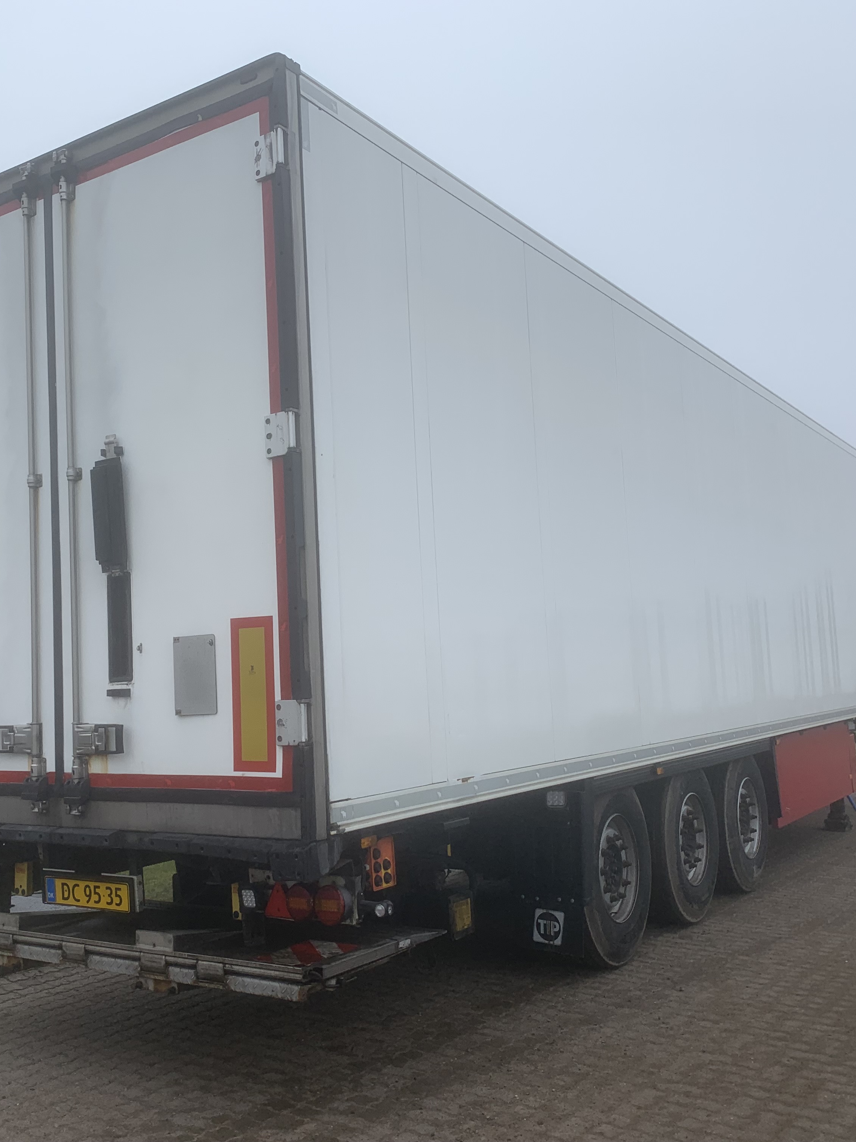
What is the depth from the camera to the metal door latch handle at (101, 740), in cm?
456.2
